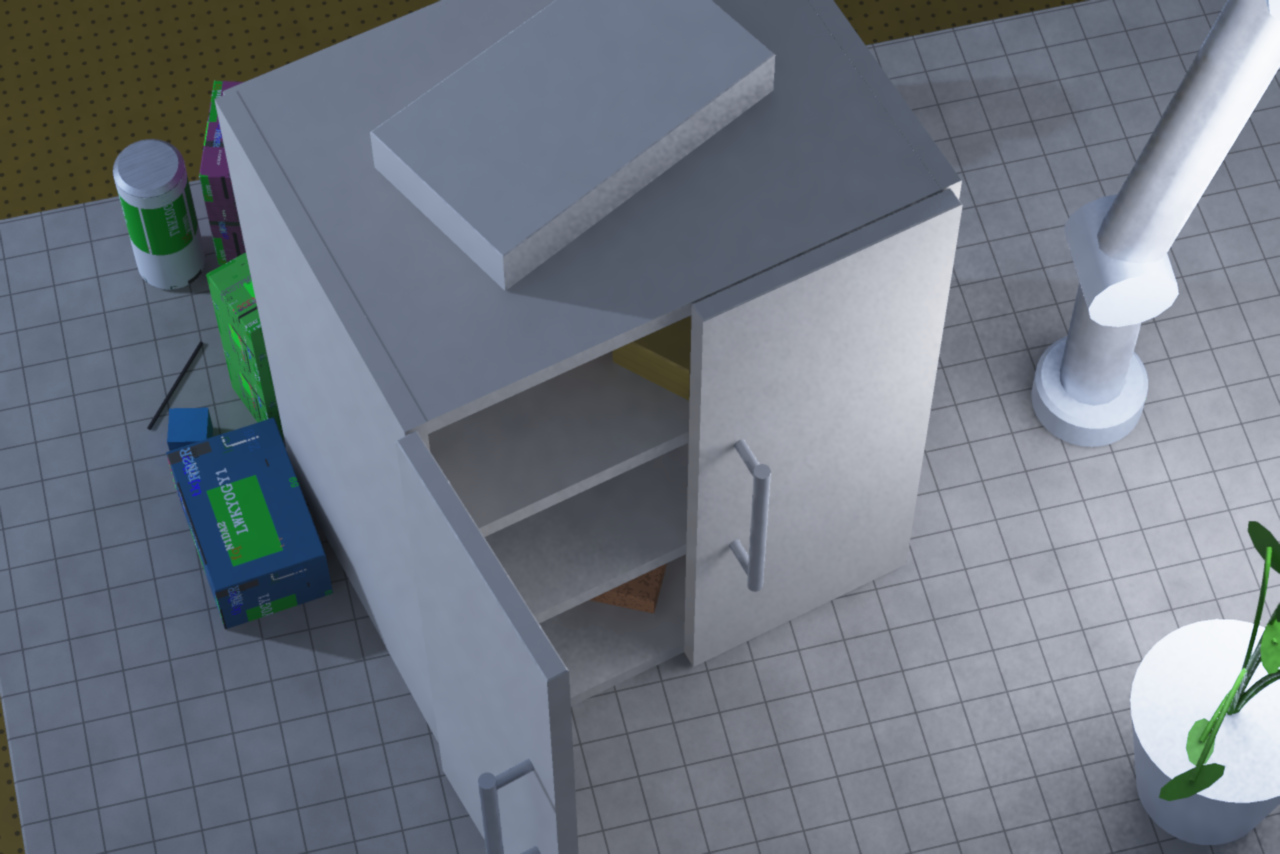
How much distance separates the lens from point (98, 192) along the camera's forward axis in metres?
3.522

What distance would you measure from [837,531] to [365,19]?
1683mm

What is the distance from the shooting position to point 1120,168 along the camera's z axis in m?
2.423

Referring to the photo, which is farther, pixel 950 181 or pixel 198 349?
pixel 198 349

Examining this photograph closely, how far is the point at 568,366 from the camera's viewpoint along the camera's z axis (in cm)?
179.1

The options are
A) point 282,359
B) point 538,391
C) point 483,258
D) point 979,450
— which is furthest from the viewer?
point 979,450

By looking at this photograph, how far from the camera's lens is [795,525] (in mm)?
2090

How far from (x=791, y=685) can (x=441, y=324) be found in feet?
1.710

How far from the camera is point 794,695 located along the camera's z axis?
7.186ft

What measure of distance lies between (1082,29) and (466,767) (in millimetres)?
853

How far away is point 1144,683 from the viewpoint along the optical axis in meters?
2.060

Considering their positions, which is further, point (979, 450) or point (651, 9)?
point (979, 450)

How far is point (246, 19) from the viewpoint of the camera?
3649 millimetres

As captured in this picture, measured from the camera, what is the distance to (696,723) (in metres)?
2.179

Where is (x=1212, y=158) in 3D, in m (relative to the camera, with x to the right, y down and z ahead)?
(0.378, -0.177, 2.011)

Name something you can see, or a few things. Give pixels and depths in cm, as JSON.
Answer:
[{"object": "can", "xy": [160, 213], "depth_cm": 227.3}]

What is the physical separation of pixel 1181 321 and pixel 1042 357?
0.130 metres

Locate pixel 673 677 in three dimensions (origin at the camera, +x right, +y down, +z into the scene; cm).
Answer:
(2.4, 18.1, 219.8)
